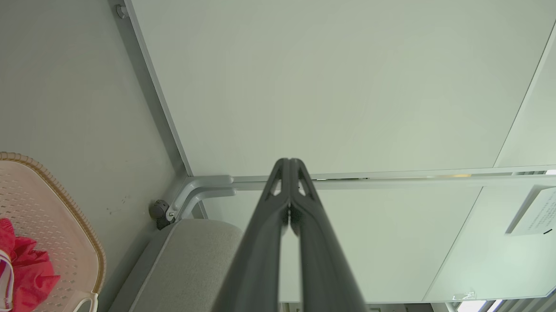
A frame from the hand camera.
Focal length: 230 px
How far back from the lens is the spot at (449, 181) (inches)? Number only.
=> 34.3
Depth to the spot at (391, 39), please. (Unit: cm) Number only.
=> 60.8
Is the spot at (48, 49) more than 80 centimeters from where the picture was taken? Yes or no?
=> No.
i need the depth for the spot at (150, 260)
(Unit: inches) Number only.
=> 25.3
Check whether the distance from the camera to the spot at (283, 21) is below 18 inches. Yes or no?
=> No.
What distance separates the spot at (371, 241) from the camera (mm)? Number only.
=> 1098
